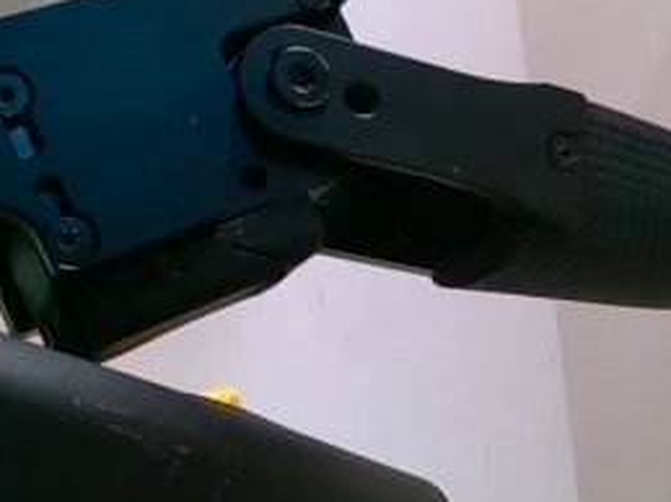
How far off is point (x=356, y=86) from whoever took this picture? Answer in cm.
Depth: 9.5 centimetres.

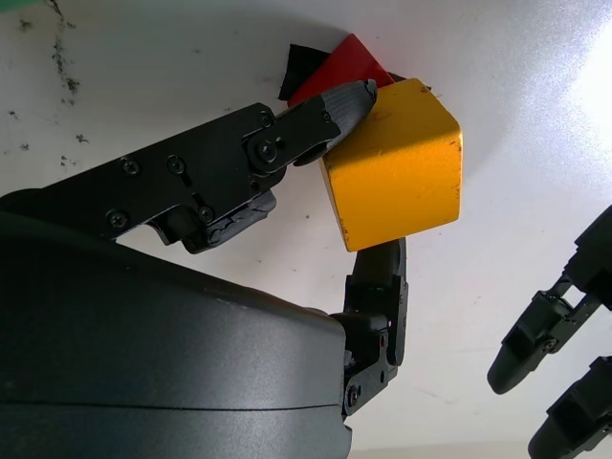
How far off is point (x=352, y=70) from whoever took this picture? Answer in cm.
Depth: 17.1 centimetres.

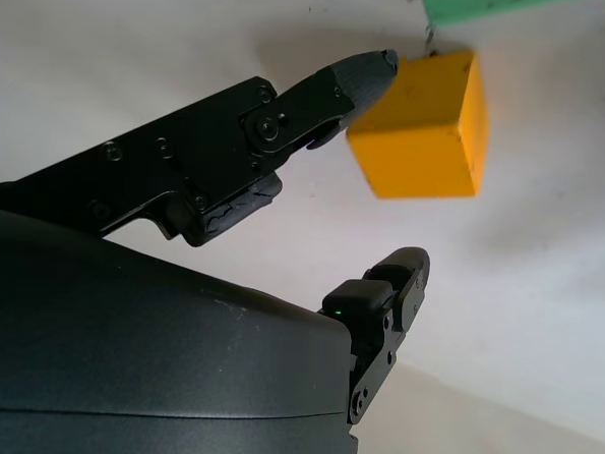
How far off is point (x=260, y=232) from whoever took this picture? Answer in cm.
Depth: 40.2 centimetres.

